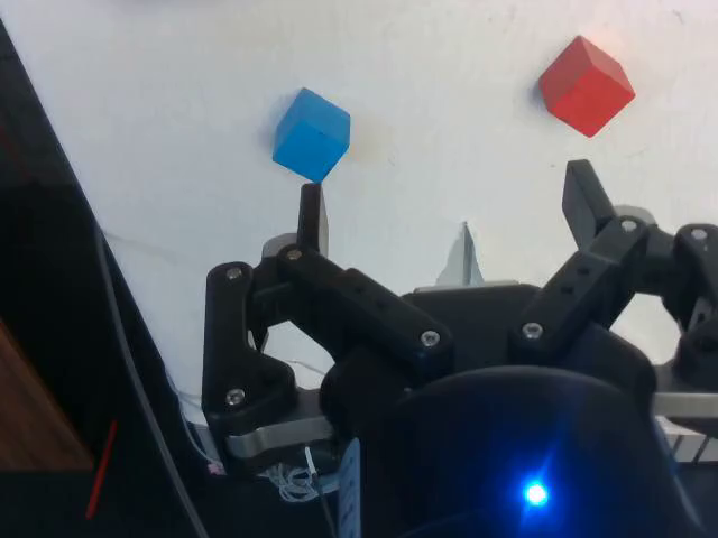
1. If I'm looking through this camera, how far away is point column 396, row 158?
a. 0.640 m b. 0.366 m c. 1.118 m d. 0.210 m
a
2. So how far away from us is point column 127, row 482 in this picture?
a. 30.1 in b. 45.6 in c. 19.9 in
b
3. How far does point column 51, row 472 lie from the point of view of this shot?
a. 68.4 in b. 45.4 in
b
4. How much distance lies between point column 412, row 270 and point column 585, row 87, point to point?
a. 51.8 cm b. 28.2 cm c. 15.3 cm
b
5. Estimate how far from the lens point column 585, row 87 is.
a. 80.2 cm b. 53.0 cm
b
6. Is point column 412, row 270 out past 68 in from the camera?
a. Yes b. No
b
